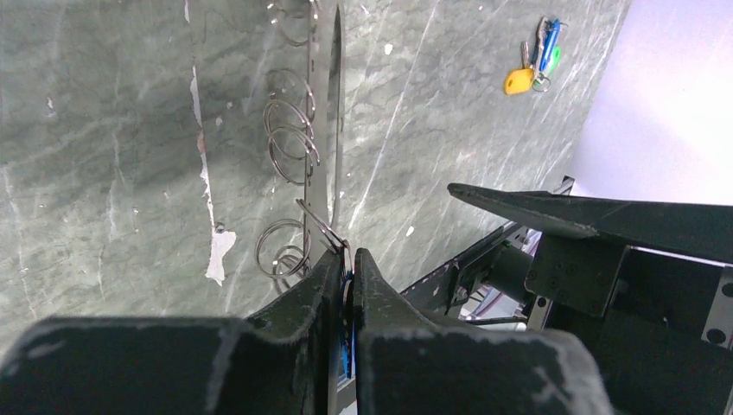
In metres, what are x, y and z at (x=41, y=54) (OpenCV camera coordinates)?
(-0.103, -0.049, 0.117)

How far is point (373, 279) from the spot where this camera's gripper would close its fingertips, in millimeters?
45

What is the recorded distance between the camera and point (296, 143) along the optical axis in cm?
20.2

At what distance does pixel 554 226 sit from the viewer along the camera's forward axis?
18.4 cm

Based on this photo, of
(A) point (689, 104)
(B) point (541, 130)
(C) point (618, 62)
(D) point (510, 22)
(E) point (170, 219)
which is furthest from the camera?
(C) point (618, 62)

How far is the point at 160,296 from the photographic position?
183 mm

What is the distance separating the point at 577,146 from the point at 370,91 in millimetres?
568

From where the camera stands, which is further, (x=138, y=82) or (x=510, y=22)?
(x=510, y=22)

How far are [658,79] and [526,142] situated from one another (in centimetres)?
28.9

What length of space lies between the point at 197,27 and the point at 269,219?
10.2 cm

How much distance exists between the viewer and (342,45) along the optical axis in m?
0.197

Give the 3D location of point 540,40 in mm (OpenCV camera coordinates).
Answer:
(165, -160, 348)

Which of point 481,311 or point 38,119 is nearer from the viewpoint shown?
point 38,119

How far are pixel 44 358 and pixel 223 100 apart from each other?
150 millimetres

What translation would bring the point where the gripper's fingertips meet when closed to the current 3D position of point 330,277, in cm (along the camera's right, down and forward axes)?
(-0.4, 0.2, -4.2)

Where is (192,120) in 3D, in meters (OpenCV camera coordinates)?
(-0.074, -0.038, 0.158)

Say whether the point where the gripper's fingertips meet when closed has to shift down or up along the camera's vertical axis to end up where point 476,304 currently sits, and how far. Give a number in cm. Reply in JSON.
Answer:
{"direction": "down", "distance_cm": 12.2}

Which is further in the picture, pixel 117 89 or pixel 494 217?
pixel 494 217

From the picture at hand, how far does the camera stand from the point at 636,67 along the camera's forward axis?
563 millimetres

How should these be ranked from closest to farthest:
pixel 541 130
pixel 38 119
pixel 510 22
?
pixel 38 119 < pixel 510 22 < pixel 541 130

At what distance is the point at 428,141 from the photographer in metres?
0.292

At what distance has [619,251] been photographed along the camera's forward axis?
18.6 centimetres

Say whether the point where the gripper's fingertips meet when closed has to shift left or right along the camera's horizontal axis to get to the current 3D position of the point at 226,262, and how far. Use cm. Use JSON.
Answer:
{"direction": "left", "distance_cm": 7.0}

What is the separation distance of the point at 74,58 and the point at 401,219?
0.771ft

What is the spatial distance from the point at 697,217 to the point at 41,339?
0.202 metres

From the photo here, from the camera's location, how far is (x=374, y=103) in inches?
9.12

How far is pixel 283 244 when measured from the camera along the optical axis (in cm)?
22.7
